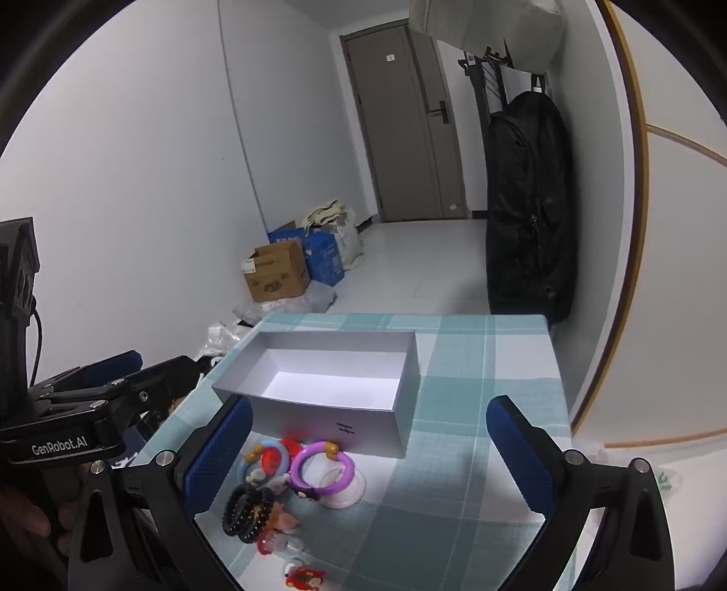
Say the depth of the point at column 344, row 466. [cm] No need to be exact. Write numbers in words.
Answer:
Twenty-one centimetres
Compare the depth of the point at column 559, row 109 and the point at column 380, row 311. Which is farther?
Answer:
The point at column 380, row 311
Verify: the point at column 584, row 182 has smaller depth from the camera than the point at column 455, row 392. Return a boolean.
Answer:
False
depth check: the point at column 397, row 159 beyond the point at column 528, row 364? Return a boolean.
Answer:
True
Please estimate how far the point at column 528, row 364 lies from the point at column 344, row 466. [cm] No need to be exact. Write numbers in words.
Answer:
Twenty-one centimetres
